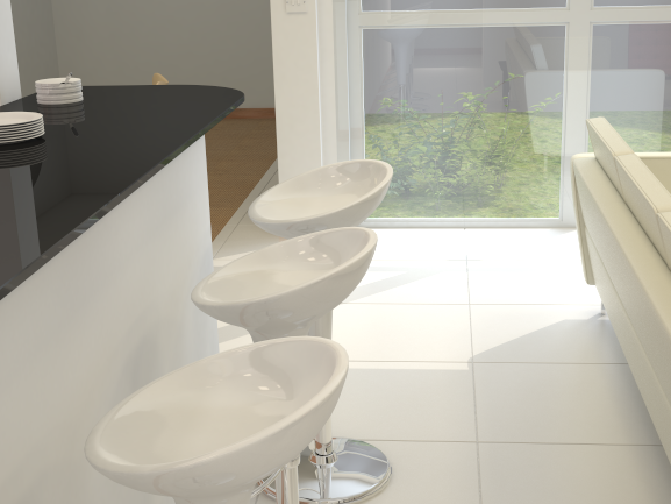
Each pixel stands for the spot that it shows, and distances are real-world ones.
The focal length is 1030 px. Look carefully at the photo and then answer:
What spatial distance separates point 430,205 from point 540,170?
26.5 inches

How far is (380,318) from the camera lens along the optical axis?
187 inches

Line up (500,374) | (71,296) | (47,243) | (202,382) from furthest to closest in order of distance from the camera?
(500,374), (71,296), (202,382), (47,243)

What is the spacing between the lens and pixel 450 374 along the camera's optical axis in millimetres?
4110

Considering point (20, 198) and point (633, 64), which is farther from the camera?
point (633, 64)

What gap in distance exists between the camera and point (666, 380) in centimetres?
271

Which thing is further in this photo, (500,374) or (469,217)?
(469,217)

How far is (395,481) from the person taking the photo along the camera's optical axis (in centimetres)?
332

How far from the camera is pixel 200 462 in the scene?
4.91ft

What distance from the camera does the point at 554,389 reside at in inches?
155

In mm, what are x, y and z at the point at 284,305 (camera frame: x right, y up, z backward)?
(-110, -115, -2215)

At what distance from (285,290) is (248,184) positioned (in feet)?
17.5

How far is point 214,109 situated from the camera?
2.99 meters

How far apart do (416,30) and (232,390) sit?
4.31 m

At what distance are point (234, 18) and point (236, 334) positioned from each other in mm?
5998

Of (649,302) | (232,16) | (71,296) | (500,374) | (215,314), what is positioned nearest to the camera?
(71,296)

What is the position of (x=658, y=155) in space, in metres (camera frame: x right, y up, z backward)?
(1.40, 0.42, -4.43)

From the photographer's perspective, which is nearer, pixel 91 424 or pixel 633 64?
pixel 91 424

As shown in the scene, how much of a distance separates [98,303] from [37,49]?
8.15 meters

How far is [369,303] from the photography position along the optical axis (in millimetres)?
4940

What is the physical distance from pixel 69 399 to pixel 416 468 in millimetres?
1621

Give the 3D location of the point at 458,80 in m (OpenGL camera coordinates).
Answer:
(0.71, 0.99, -5.92)

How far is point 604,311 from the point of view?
4689 mm
